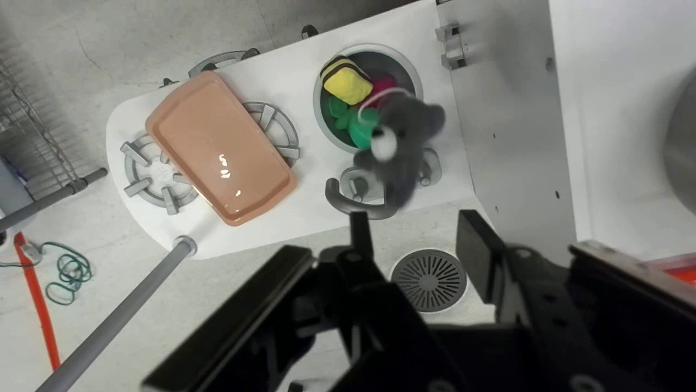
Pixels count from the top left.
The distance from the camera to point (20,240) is 53.9 inches.
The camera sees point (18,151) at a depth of 45.8 inches.
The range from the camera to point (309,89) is 23.7 inches.
